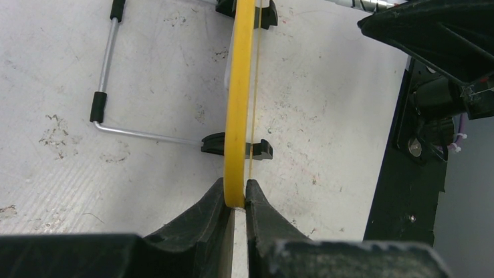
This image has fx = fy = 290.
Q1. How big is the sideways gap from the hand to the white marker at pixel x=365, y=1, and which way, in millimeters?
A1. 70 mm right

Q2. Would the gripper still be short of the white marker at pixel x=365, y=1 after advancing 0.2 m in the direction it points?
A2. nope

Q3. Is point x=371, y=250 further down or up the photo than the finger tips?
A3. down

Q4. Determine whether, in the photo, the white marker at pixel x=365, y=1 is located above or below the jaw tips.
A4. above

